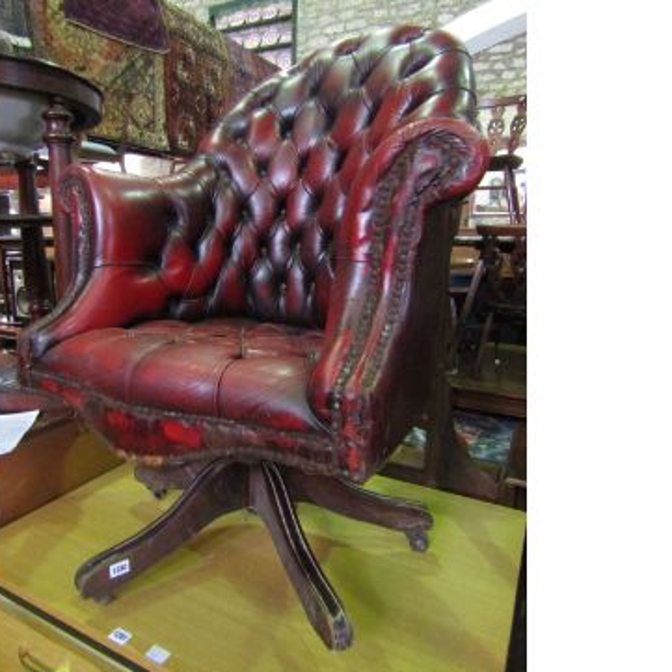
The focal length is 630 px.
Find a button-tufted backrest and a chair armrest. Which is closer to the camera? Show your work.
Button-tufted backrest: pixel (304, 170), depth ~ 139.8 cm
Chair armrest: pixel (393, 285), depth ~ 85.1 cm
Comparison: 85.1 < 139.8
Closer to the camera: chair armrest
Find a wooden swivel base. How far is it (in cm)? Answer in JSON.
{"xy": [276, 516], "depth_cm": 111.8}
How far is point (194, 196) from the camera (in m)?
1.365
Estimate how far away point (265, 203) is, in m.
1.428
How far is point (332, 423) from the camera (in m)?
0.817
